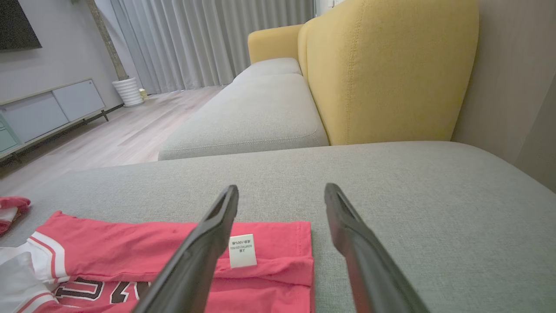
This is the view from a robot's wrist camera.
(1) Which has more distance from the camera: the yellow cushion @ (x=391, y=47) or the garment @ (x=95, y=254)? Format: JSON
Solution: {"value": "yellow cushion"}
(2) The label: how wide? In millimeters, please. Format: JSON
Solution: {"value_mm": 25}
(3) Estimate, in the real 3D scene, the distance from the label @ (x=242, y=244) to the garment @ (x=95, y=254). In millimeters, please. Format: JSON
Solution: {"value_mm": 188}
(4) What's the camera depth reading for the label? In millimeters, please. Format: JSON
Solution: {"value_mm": 212}
